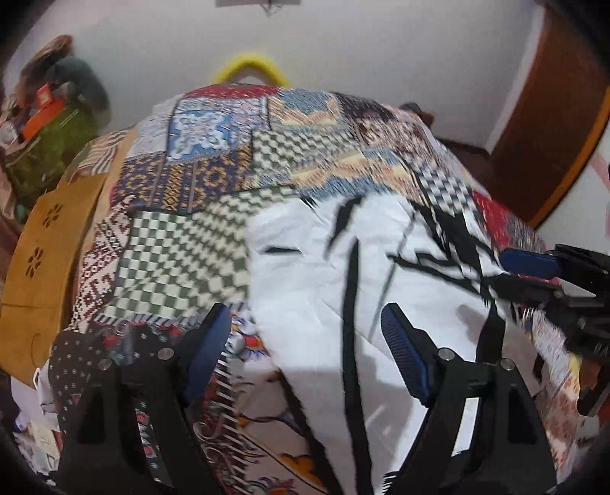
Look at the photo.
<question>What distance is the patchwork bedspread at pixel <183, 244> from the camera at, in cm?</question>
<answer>30.3</answer>
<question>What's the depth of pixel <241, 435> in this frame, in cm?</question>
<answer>13.5</answer>
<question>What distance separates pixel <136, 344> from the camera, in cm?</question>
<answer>17.5</answer>
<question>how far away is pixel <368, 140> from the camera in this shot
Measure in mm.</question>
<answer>452</answer>
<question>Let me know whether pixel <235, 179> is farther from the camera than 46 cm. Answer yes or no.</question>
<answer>no</answer>
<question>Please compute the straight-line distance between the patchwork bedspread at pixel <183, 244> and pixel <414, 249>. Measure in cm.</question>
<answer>29.2</answer>
